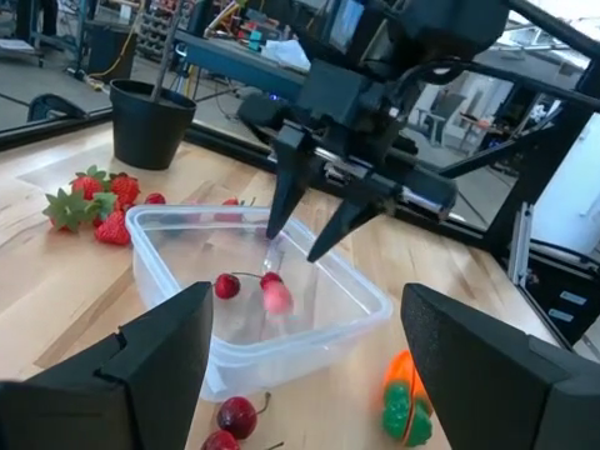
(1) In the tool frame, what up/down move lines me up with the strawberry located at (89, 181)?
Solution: Move the gripper 4.0 cm down.
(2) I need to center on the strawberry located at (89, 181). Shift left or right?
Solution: Left, I think.
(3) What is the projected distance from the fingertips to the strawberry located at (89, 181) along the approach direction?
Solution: 30.4 cm along the approach axis.
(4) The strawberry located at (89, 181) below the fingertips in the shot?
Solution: No.
